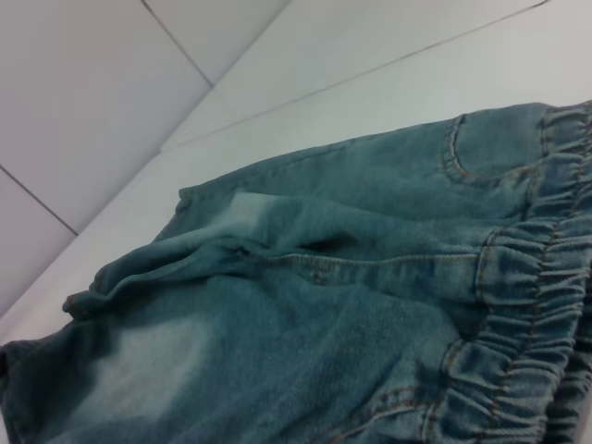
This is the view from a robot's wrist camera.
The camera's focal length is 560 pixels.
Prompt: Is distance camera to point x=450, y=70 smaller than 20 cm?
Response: no

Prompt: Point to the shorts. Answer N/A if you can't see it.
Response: x=305, y=305

